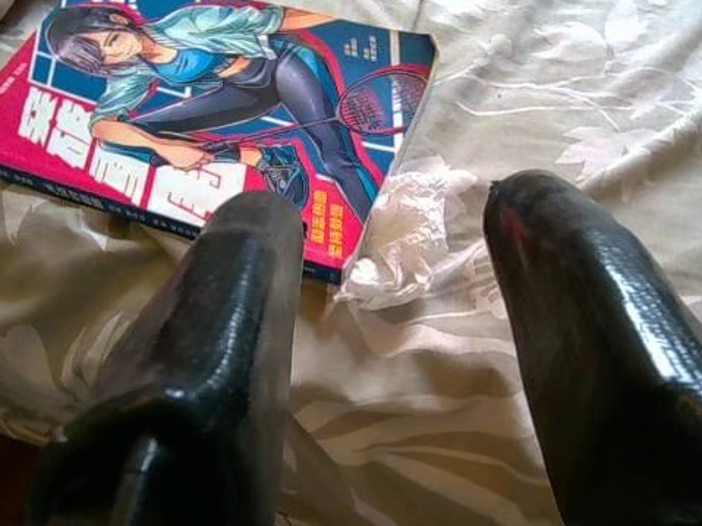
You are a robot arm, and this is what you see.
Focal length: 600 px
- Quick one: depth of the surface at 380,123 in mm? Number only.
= 302
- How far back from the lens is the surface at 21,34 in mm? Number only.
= 352
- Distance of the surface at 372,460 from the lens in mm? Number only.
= 258
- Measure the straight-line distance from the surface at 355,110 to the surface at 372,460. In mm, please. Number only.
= 173
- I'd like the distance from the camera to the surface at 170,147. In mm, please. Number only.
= 297
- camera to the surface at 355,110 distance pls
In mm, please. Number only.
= 307
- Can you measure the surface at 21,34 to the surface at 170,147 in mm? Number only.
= 134
